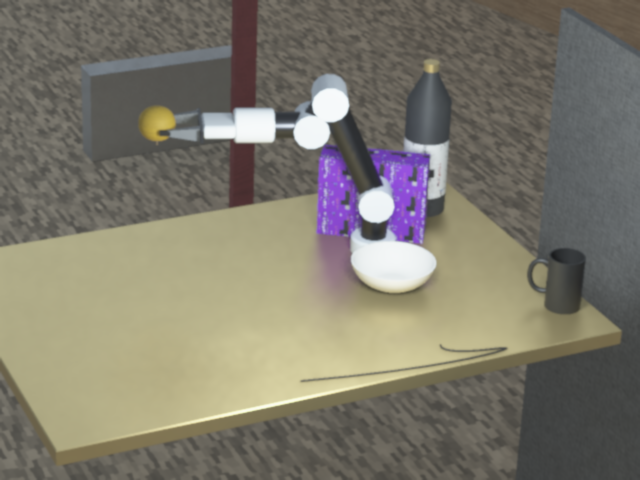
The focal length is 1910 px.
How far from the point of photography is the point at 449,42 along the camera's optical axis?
7.019 m

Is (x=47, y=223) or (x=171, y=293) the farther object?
(x=47, y=223)

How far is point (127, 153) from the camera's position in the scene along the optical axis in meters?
6.021

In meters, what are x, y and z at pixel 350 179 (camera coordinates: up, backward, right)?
(0.115, -3.635, 0.058)

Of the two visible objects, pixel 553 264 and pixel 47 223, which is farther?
pixel 47 223

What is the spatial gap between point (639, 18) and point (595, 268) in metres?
2.986

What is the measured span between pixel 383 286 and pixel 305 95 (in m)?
3.129

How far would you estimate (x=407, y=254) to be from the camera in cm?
357.0

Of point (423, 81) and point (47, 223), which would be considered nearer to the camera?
point (423, 81)

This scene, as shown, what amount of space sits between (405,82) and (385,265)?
10.350 feet

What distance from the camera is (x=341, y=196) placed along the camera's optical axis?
365.4 centimetres

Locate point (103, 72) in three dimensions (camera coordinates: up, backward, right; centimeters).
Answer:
(51.4, -586.7, -66.4)

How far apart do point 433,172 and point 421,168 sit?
5.33 inches

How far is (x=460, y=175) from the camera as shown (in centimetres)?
599.3

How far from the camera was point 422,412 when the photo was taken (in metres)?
4.744

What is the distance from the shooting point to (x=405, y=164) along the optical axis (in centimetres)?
361.0

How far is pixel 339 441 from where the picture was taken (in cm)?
461.4
